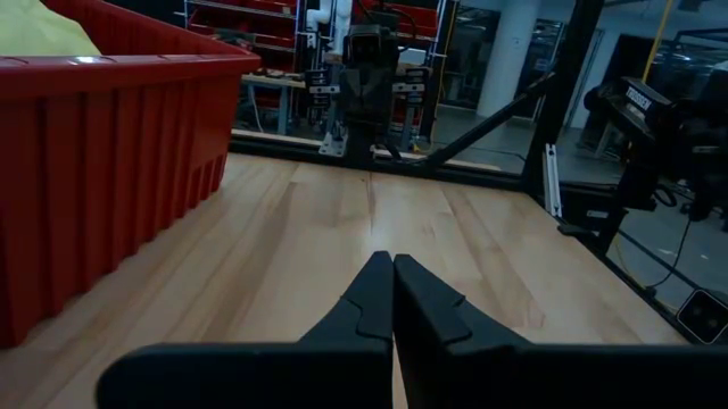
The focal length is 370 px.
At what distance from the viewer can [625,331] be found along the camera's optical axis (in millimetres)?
389

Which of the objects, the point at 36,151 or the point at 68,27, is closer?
the point at 36,151

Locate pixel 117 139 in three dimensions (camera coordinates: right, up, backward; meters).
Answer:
(-0.202, 0.056, -0.295)

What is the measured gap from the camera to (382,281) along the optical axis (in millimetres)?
84

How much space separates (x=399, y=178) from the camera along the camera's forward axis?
2.478 ft

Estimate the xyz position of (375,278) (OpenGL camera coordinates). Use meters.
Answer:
(0.002, -0.017, -0.086)

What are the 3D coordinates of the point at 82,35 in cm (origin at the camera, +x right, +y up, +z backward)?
(-30.0, 18.2, -38.4)

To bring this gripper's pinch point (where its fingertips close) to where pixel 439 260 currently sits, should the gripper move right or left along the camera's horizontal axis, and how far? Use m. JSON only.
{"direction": "right", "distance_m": 0.083}

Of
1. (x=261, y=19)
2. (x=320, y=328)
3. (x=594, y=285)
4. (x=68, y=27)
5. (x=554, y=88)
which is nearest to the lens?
(x=320, y=328)

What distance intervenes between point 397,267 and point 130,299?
0.328 metres

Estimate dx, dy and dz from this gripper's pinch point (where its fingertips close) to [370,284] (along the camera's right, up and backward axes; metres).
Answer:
(-0.009, 0.002, 0.027)

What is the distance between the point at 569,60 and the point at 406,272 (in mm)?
744

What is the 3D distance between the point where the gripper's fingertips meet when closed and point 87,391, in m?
0.259

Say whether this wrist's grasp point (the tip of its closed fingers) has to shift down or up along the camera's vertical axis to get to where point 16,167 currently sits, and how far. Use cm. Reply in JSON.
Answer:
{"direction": "up", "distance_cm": 4.3}

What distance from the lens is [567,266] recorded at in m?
0.505

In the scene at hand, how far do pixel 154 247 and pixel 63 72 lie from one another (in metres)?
0.240

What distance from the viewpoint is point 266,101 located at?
11.573ft

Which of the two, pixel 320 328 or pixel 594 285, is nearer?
pixel 320 328

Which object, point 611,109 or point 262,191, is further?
point 611,109

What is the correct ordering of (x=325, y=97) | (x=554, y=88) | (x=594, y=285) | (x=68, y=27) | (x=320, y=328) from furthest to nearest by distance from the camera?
(x=554, y=88) → (x=325, y=97) → (x=594, y=285) → (x=68, y=27) → (x=320, y=328)

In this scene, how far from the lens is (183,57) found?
349 millimetres

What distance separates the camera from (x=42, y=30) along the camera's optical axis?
334 millimetres

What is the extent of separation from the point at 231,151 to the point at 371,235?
40.5cm

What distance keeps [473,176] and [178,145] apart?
57.2 centimetres

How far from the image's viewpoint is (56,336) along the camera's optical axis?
279 mm

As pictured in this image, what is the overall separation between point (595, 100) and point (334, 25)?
6.471 feet

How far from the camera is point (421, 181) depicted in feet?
2.496
